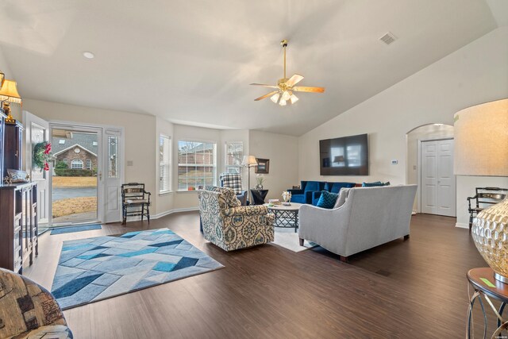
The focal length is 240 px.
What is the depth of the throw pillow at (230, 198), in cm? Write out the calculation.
Endpoints: (223, 187), (235, 207)
Physical size: about 34.2 cm
Size in the image = sqrt((235 - 223)^2 + (207 - 187)^2) = 23 px
Distance = focal length * physical size / size in the image = 240 * 34.2 / 23 = 356.9 cm
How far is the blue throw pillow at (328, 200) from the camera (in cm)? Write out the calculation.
Endpoints: (330, 192), (324, 208)
Physical size: about 24.9 cm
Size in the image = sqrt((330 - 324)^2 + (208 - 192)^2) = 17 px
Distance = focal length * physical size / size in the image = 240 * 24.9 / 17 = 351.5 cm
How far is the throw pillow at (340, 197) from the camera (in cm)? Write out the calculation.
Endpoints: (345, 187), (337, 208)
Physical size: about 29.3 cm
Size in the image = sqrt((345 - 337)^2 + (208 - 187)^2) = 22 px
Distance = focal length * physical size / size in the image = 240 * 29.3 / 22 = 319.6 cm
